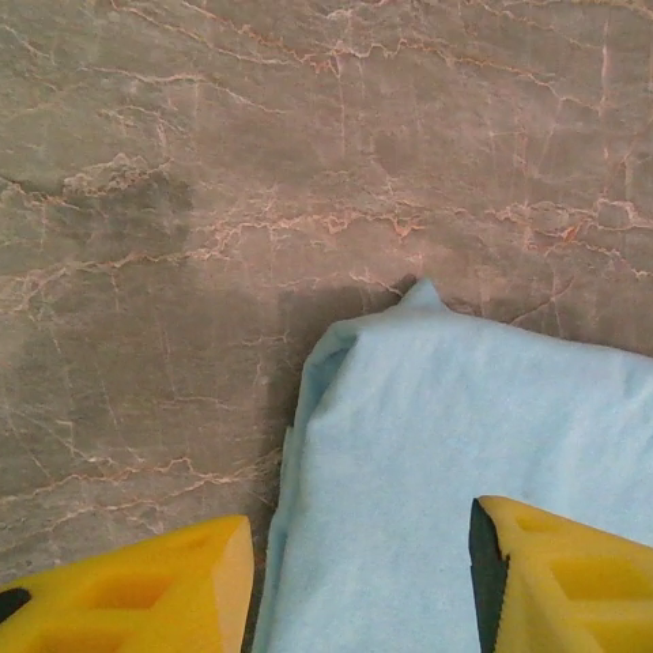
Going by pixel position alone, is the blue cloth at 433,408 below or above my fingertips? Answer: above
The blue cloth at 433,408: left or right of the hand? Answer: right
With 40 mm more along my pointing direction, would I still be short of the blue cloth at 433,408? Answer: yes
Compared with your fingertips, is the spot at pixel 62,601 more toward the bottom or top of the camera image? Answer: bottom
